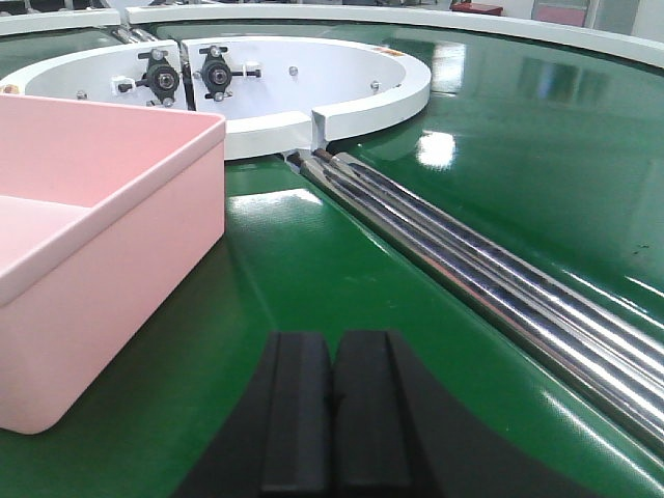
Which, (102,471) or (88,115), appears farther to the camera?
(88,115)

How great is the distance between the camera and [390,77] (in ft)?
2.889

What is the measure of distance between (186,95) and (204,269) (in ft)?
2.373

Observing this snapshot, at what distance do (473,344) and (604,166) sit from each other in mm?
365

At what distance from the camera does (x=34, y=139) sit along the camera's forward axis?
1.448 feet

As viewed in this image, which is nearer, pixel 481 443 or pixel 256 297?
pixel 481 443

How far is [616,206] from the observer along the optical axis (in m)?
0.494

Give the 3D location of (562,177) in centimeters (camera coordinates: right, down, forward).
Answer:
(24.8, -5.9, 55.5)

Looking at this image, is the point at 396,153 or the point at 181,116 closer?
the point at 181,116

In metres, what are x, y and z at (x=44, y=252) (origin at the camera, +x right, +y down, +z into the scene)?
(-0.130, 0.009, 0.235)

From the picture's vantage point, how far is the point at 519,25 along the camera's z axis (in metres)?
1.285

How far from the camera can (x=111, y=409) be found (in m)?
0.283

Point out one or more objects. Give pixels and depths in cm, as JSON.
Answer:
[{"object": "steel rollers", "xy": [467, 260], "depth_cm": 40.9}]

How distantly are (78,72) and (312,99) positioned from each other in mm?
427

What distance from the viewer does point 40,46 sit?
1.153 metres

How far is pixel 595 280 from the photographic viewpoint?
39.3 cm

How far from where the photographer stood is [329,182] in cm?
54.2

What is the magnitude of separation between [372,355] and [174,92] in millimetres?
990
